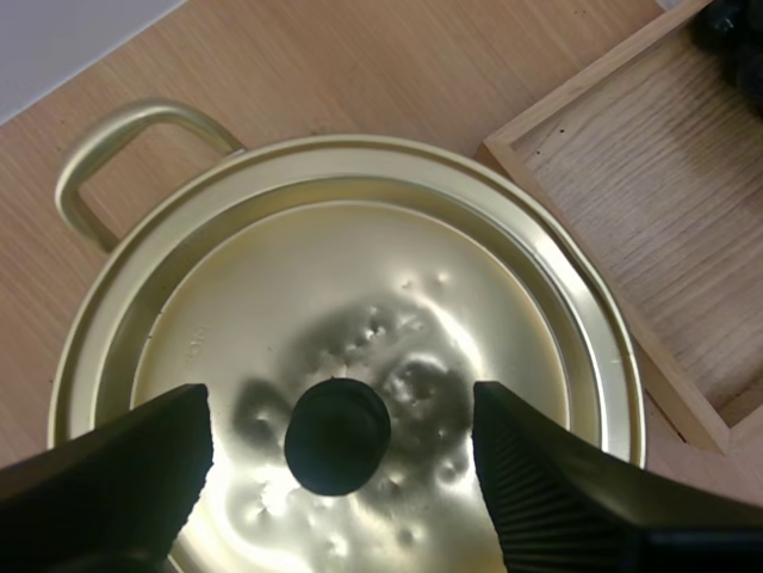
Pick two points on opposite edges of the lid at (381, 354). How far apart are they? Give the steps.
Actual span ≈ 16.7 cm
Opposite edges: (64, 354), (632, 354)
Span in the image = 632 - 64 = 568 px
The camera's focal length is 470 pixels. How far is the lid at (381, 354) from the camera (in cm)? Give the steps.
Distance from the camera = focal length × actual span / span in the image = 470 × 16.7 / 568 = 13.8 cm
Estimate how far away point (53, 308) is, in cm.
21.1
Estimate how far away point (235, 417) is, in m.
0.135
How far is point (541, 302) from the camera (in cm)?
14.1
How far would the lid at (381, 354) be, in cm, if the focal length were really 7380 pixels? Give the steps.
Distance from the camera = focal length × actual span / span in the image = 7380 × 16.7 / 568 = 217.0 cm
